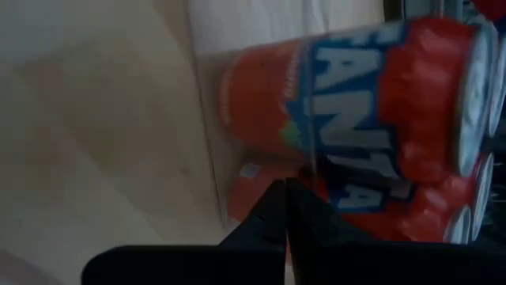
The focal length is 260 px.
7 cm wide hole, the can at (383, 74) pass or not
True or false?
true
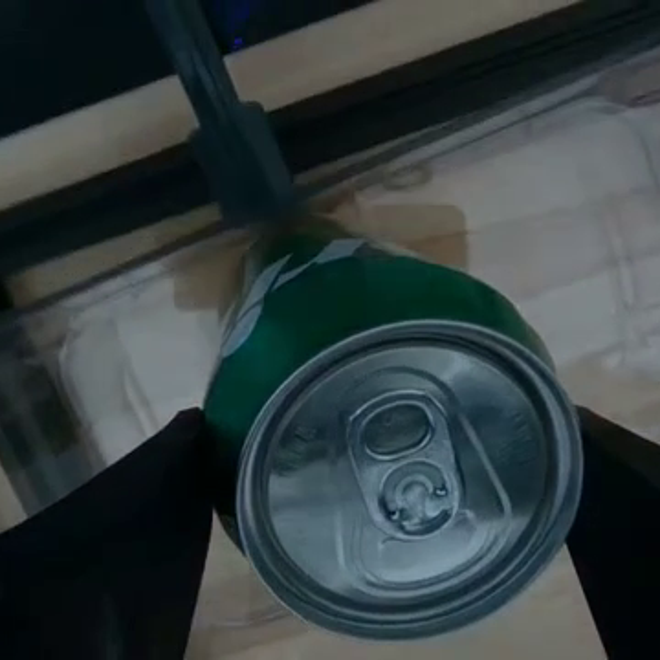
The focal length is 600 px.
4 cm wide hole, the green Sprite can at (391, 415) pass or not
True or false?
false
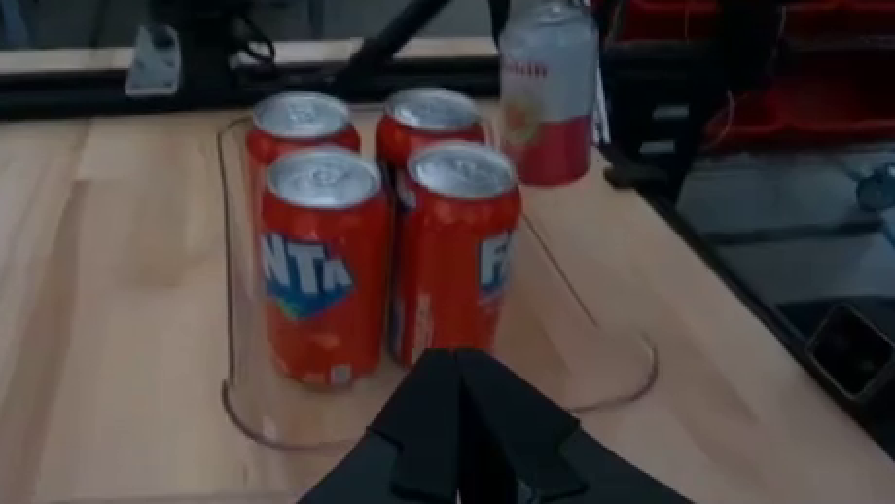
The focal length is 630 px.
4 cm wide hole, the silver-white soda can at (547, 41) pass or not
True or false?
false
